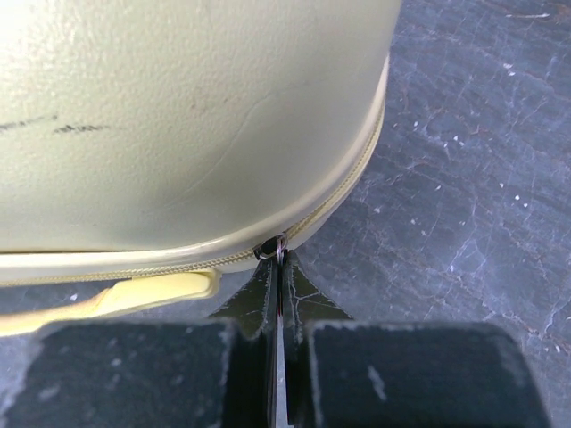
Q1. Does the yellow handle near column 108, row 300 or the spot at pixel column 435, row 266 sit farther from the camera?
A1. The spot at pixel column 435, row 266 is farther.

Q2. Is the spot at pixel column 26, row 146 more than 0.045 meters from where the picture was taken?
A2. Yes

